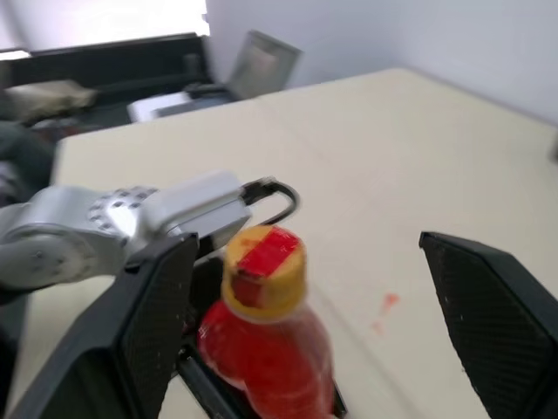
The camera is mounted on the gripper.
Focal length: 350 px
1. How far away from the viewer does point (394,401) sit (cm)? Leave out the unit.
25.3
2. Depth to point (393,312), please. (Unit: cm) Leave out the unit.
31.3
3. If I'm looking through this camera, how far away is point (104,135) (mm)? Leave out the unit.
637
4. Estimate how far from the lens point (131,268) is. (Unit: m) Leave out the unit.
0.075
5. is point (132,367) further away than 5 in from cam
Nope.
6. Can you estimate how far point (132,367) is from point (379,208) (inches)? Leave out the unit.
16.0
